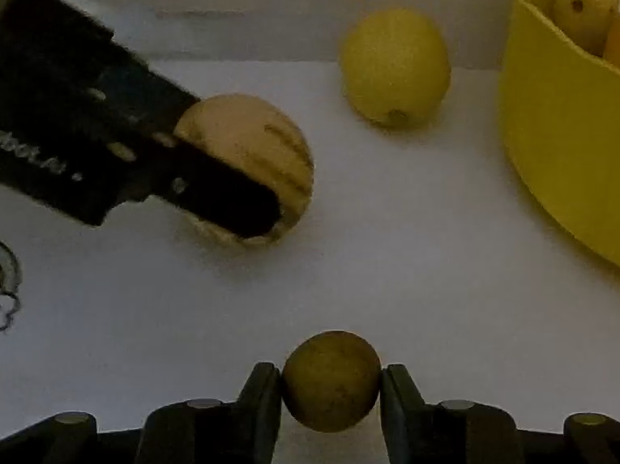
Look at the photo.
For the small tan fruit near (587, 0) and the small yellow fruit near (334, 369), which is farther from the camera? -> The small tan fruit
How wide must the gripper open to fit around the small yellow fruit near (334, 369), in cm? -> 2.0 centimeters
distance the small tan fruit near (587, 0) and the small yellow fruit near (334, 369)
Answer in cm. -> 21.0 centimeters
